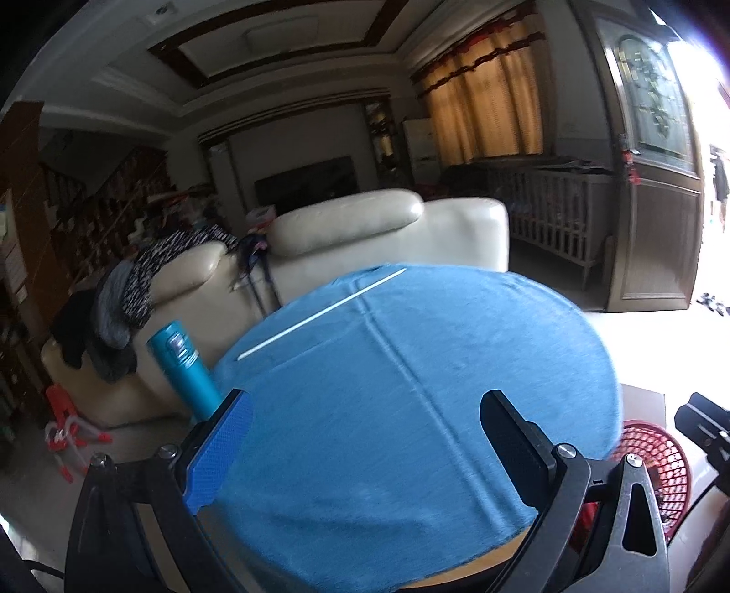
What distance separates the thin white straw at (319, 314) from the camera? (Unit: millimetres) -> 740 millimeters or so.
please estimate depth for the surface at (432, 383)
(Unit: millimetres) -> I'd estimate 441 millimeters.
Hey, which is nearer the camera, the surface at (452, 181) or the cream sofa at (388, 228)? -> the cream sofa at (388, 228)
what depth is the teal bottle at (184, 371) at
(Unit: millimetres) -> Approximately 319 millimeters.
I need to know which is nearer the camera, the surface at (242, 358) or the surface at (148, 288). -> That would be the surface at (242, 358).
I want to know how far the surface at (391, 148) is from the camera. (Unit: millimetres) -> Estimated at 4226 millimeters.
